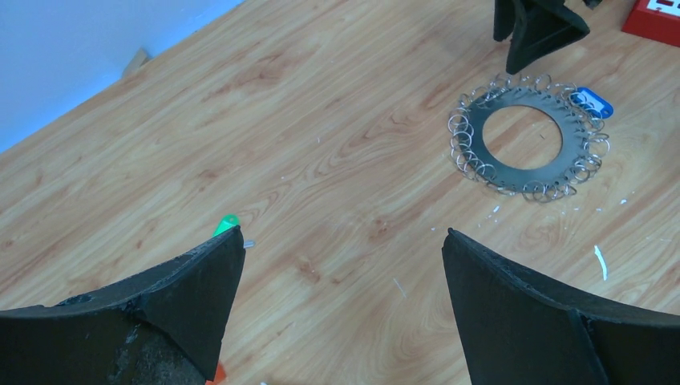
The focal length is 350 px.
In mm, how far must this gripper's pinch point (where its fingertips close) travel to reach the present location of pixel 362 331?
223

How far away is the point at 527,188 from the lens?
0.370 metres

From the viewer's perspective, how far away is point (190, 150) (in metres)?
0.453

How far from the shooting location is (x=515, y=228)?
0.357 m

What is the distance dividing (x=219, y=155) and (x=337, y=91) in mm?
174

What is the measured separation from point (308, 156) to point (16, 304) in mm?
383

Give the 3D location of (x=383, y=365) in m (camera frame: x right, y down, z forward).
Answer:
(0.035, 0.160, 0.325)

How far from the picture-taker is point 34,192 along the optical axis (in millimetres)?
463

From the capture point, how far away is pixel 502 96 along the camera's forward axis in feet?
1.371

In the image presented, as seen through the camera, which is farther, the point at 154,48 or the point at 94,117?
the point at 154,48

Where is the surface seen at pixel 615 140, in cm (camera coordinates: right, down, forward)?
(29.7, -6.1, 37.8)

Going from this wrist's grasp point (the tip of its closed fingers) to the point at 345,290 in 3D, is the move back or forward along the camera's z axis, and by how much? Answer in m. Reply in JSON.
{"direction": "forward", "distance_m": 0.208}

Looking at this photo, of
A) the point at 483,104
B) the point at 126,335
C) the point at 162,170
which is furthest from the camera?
the point at 162,170

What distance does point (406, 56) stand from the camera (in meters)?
0.464

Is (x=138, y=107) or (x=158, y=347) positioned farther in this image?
(x=138, y=107)

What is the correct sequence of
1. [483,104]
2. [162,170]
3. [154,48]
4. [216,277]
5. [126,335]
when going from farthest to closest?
[154,48], [162,170], [483,104], [216,277], [126,335]

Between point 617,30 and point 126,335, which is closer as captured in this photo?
point 126,335

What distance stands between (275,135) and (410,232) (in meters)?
0.211

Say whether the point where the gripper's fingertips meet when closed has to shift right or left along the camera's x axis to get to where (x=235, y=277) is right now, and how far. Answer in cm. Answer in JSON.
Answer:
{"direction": "left", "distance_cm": 4.3}

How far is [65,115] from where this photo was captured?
0.509 metres

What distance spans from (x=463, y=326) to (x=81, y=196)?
0.509 metres

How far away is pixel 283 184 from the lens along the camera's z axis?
0.415 meters

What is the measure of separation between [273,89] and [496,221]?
0.329 metres

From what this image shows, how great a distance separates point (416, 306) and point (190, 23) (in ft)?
1.760

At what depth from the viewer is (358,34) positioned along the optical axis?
49.1 cm

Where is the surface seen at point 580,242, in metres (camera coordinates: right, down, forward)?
(0.234, 0.047, 0.343)

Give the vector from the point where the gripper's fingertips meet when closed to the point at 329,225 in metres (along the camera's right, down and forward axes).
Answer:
(-0.017, 0.016, 0.237)
